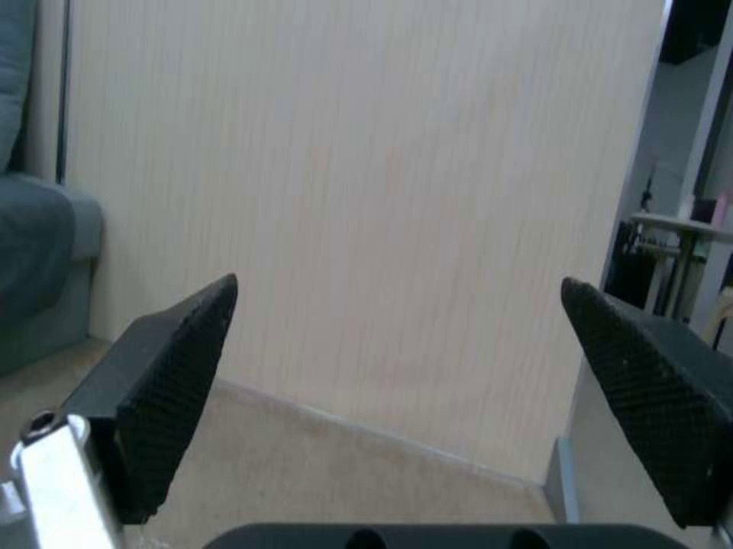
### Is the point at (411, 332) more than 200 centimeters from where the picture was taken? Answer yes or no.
no

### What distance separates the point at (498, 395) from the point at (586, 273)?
Going straight from the point at (498, 395) to the point at (586, 273) covers 30.0 centimeters.

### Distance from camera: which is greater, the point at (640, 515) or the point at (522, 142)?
Of the point at (640, 515) and the point at (522, 142), the one farther from the camera is the point at (640, 515).

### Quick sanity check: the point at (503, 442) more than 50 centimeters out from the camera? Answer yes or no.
yes

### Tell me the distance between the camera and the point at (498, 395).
The distance between the lens and the point at (498, 395) is 93.1 centimeters.

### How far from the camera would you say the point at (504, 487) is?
The estimated depth of the point at (504, 487) from the camera is 92.7 centimeters.

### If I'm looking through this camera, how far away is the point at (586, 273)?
Along the camera's viewing axis, the point at (586, 273) is 86.5 centimeters out.

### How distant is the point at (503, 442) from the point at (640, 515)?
The actual distance between the point at (640, 515) and the point at (503, 442) is close to 42.9 centimeters.

